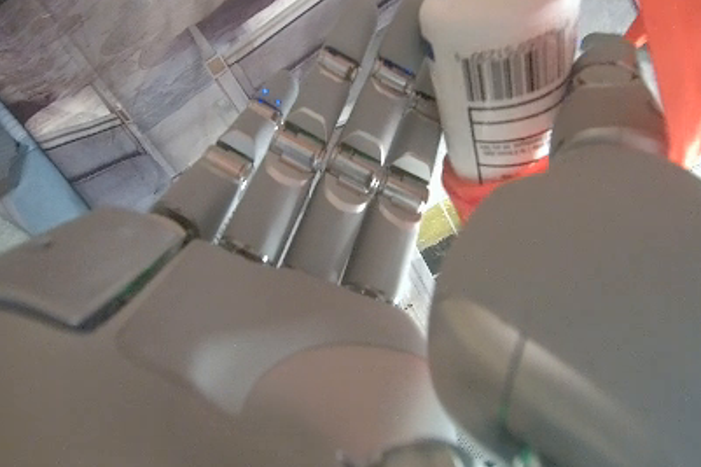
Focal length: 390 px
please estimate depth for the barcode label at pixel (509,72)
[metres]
0.091 m
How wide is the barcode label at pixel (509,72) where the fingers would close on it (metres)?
0.011 m
